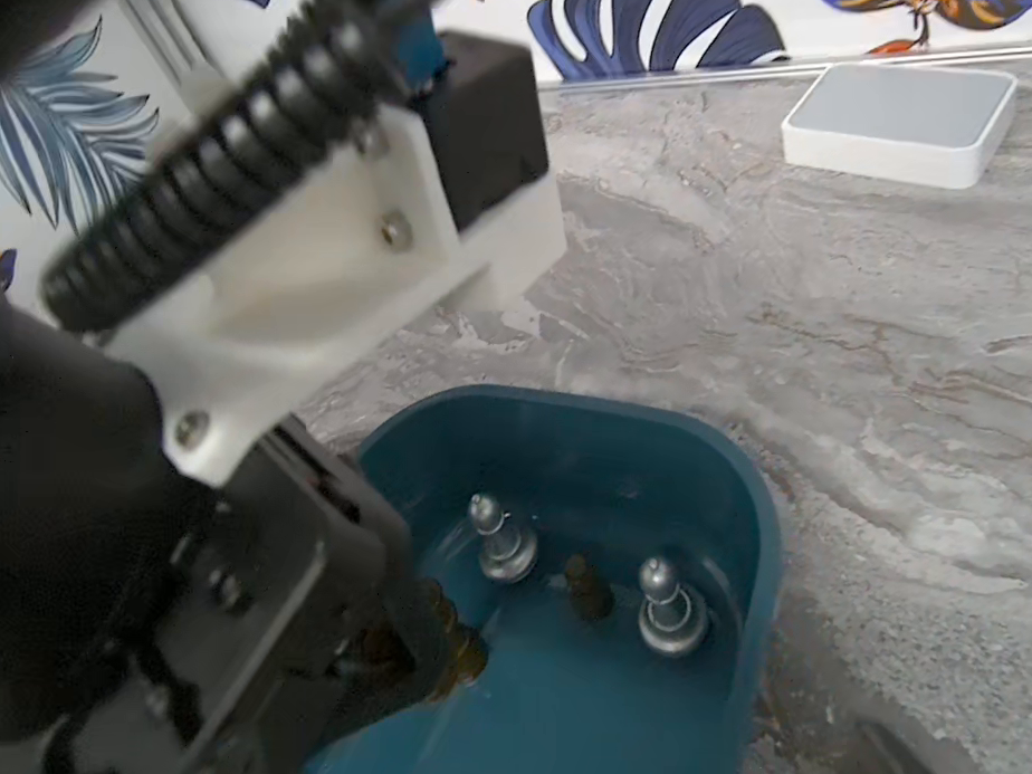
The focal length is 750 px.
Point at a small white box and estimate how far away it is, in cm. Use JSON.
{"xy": [894, 121], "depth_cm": 40.4}
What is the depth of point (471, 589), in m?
0.309
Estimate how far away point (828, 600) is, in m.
0.267
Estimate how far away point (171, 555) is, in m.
0.115
